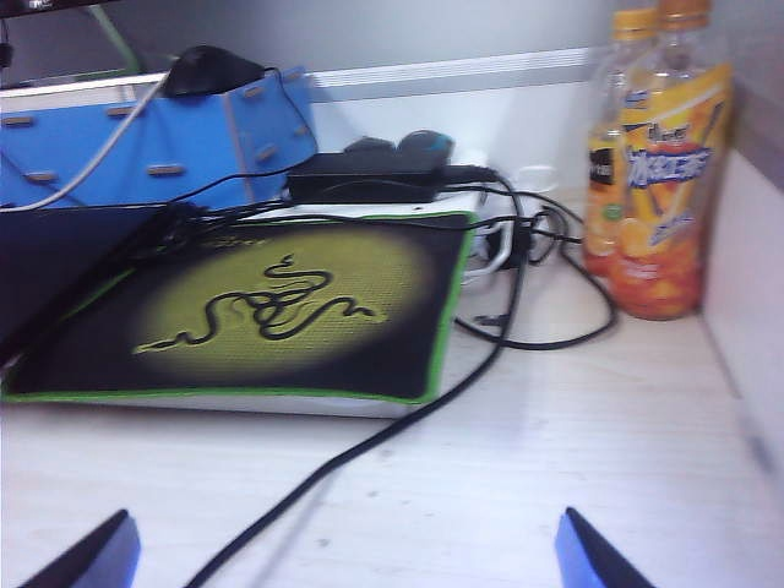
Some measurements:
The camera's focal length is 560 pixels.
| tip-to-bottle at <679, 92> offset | Right 177 mm / up 6 mm / forward 303 mm |
